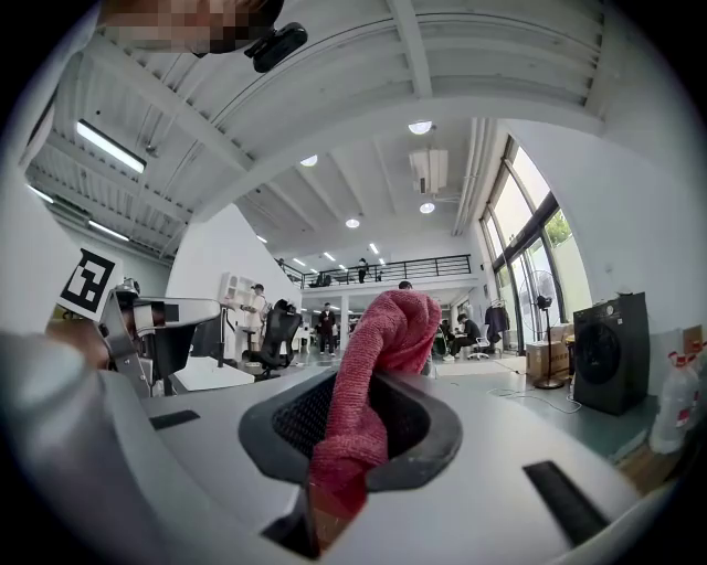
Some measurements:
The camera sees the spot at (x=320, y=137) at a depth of 113 cm.
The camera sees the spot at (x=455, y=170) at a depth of 397 cm.
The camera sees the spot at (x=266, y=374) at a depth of 181 cm.
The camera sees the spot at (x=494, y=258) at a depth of 420 cm.
